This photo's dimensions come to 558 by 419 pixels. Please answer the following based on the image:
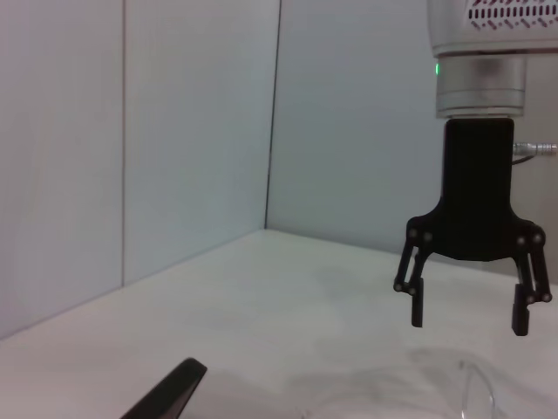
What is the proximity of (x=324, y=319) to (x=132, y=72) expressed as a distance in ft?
1.199

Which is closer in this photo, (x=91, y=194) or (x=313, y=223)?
(x=91, y=194)

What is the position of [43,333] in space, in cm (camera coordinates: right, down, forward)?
(-23.3, 12.4, 54.3)

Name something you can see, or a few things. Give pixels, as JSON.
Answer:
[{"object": "faint glasses", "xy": [475, 394]}]

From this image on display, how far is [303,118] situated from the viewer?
949 mm

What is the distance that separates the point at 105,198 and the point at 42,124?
12.2 cm

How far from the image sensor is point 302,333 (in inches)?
23.04

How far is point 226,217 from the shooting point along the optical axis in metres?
0.882

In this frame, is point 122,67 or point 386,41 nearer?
point 122,67

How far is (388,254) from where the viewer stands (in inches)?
35.51

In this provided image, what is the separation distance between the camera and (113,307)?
61.8cm

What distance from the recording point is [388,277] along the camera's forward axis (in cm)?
78.9

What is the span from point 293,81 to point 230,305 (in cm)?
46.2

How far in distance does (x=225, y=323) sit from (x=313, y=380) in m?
0.142

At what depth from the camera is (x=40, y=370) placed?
18.82 inches

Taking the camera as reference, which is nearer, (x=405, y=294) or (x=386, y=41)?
(x=405, y=294)

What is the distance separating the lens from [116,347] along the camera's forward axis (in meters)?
0.528

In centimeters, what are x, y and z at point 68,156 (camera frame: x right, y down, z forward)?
(-21.2, -5.7, 55.4)
